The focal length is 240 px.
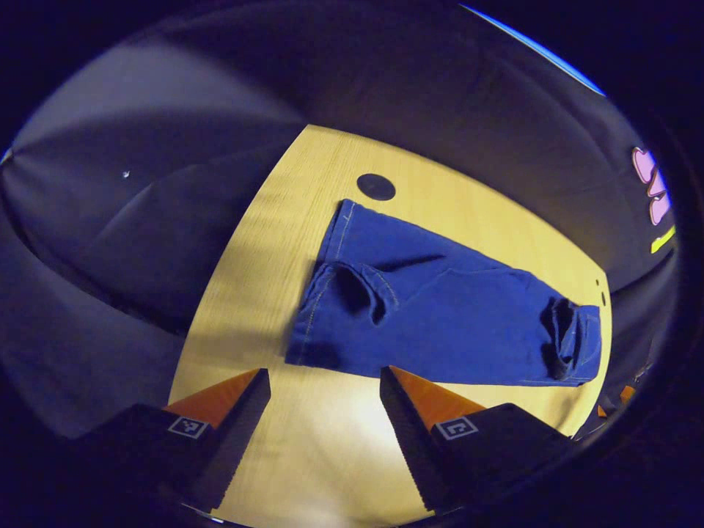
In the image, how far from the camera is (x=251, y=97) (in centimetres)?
21.0

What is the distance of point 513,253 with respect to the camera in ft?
1.047

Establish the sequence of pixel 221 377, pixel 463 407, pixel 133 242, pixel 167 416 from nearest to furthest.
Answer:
pixel 167 416
pixel 463 407
pixel 221 377
pixel 133 242

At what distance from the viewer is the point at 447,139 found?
0.279 metres

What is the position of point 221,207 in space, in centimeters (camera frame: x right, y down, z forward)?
(-19.1, -9.7, 29.8)

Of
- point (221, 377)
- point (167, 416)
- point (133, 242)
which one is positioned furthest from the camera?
point (133, 242)

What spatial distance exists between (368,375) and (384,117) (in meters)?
0.356

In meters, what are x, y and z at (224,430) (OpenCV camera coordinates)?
(-0.048, 0.075, 0.059)

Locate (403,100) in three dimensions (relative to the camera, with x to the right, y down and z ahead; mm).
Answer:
(72, -230, 219)

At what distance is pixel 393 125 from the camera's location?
11.03 inches

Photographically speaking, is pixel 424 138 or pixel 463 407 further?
pixel 424 138

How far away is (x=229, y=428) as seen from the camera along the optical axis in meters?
0.062

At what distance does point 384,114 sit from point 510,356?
0.404m

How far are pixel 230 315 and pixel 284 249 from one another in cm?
9.3

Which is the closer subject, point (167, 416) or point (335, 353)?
point (167, 416)

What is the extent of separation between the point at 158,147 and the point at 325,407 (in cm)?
39.6

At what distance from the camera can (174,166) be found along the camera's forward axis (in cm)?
23.5

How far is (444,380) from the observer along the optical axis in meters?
0.209

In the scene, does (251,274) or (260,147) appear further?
(260,147)

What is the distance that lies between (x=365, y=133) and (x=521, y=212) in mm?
344

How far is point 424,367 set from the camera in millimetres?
212

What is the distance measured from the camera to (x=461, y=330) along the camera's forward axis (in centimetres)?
24.3

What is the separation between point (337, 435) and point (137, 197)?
1.405ft
